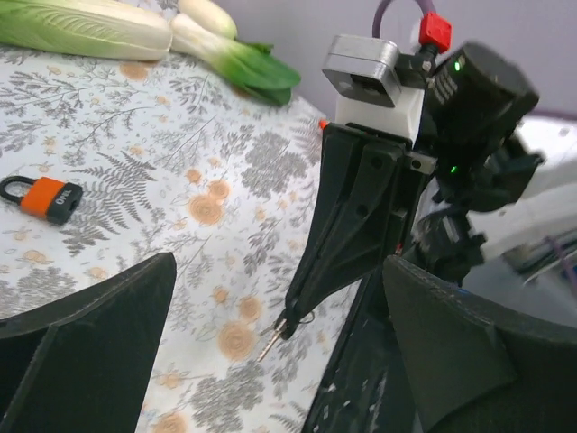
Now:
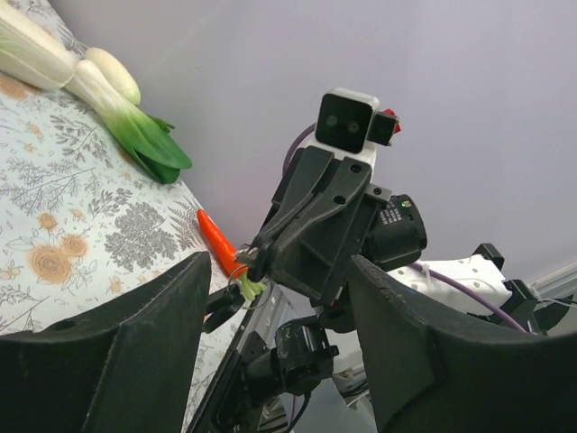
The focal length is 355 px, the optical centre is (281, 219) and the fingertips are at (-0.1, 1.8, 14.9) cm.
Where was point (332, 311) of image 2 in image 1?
[461, 199]
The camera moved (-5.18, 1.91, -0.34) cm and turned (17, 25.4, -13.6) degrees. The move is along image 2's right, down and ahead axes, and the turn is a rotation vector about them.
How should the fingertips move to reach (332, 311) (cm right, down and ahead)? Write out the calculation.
In image 1: (461, 199)
Lens distortion: small
With the camera's turn undone = (461, 199) rotated by (-17, -25.4, 13.6) degrees = (281, 326)
Disparity in x = 281 − 332 = -51 px
Pixels from centre = 281 − 281 = 0 px
Depth = (focal length × move right − pixels from centre × move ahead) ÷ disparity = (355 × (-5.18) − 0 × (-0.34)) ÷ (-51) = (-1838.9 − 0) ÷ (-51) = -1838.9 ÷ (-51) = 36.1 cm
Right of the camera = (x − centre x) × depth ÷ focal length = (332 − 281) × 36.1 ÷ 355 = 5.2 cm
Down from the camera = (y − centre y) × depth ÷ focal length = (311 − 219) × 36.1 ÷ 355 = 9.4 cm
Offset = (right, down, depth) − fingertips = (5.2, 9.4, 36.1) − (-0.1, 1.8, 14.9) = (5.3, 7.6, 21.2) cm
If I closed now, would that point be between the fingertips? no
